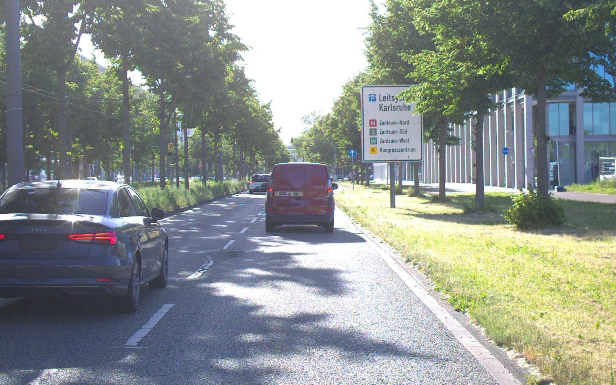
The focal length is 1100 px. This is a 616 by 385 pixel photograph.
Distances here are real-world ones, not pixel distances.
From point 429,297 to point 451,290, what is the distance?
1.28 feet

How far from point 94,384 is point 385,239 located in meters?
16.0

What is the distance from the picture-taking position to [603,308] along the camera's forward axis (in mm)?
10786

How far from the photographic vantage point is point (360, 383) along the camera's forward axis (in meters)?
7.82

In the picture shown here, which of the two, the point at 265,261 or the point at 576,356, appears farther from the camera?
the point at 265,261

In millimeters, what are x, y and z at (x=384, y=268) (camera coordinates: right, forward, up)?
(1202, 16903, -1215)

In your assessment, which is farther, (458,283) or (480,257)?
(480,257)

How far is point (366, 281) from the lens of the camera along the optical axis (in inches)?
586

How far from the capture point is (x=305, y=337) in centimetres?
1000

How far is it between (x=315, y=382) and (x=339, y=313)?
12.4ft

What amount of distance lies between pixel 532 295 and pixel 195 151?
46.2 meters

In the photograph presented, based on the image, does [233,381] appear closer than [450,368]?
Yes

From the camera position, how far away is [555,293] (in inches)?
496

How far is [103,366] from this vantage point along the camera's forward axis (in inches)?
333

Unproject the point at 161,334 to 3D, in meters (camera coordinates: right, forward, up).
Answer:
(-1.33, 10.13, -1.33)

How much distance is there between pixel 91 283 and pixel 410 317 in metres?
3.33

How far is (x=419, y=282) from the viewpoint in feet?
48.2

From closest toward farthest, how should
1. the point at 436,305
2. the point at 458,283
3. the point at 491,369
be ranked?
the point at 491,369, the point at 436,305, the point at 458,283

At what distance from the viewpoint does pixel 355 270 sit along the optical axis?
1654 centimetres

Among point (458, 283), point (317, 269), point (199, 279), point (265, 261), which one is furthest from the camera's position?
point (265, 261)

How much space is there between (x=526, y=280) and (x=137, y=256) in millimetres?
5269

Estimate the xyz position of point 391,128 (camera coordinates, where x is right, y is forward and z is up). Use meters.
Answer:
(3.35, 42.87, 2.32)

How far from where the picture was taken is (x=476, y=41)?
28314 millimetres
